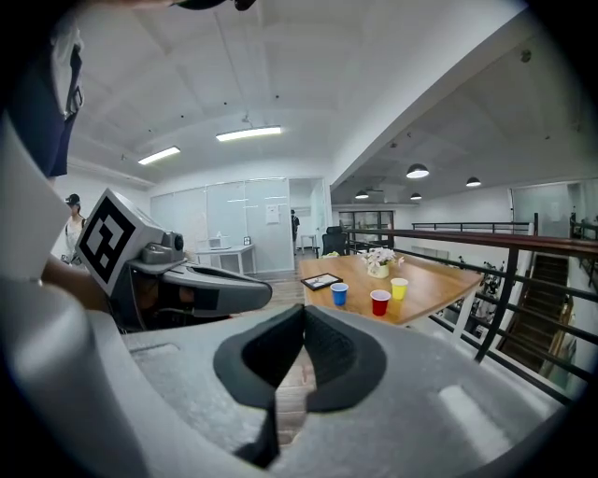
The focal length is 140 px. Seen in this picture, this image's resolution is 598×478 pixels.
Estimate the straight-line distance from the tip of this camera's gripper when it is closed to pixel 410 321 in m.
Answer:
0.563

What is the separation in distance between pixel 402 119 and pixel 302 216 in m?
4.379

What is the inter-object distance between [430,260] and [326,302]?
110.7 cm

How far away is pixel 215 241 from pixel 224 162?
220.0cm

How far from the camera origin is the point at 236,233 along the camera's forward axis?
3.447 meters

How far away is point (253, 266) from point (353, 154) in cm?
335.7

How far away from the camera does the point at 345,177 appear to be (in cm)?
310.5

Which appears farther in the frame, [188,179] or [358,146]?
[188,179]

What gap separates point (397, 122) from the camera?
1.125 m

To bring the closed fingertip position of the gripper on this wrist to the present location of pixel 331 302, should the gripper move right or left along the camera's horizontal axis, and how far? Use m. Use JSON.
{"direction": "right", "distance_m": 0.137}

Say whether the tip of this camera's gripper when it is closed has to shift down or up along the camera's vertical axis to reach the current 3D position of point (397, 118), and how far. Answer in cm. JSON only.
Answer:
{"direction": "up", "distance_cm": 128.5}

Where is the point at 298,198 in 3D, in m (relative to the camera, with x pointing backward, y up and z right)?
(-4.981, 1.322, -0.133)

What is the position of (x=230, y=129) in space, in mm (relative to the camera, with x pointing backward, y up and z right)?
(-2611, 2453, -1664)

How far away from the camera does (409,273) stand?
0.767 m

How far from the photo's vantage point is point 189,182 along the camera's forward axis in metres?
3.241

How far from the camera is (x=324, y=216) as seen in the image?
3.735 meters

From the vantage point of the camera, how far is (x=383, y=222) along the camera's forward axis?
583.9 cm

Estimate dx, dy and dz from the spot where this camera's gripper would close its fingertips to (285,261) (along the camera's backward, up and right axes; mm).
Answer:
(-3495, -643, -428)

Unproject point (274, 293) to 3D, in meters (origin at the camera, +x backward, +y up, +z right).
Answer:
(-2.338, -1.026, -0.489)

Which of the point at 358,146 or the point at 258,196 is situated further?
the point at 258,196

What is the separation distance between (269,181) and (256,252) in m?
1.868

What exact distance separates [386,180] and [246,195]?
537.8 cm

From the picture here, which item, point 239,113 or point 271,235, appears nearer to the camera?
point 239,113

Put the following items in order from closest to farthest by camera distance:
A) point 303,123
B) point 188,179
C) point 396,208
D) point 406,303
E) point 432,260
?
point 406,303, point 432,260, point 303,123, point 188,179, point 396,208

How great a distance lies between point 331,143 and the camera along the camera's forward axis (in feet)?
10.786

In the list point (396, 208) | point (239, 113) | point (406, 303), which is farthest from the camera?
point (396, 208)

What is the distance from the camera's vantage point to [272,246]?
3550mm
